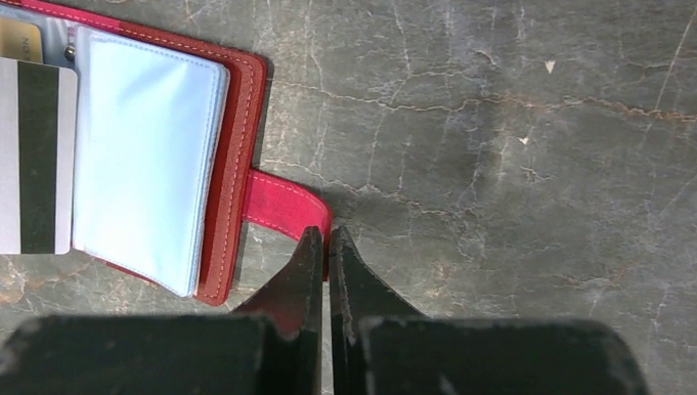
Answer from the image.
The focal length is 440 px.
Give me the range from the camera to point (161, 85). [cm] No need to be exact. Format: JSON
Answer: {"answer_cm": 15}
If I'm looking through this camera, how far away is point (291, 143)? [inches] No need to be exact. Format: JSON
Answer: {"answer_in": 6}
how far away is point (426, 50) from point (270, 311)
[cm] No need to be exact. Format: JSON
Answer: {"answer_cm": 10}
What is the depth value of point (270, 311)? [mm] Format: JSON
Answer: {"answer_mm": 79}
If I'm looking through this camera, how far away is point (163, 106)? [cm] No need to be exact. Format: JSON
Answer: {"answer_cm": 16}
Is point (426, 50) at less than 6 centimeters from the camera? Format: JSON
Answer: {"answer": false}
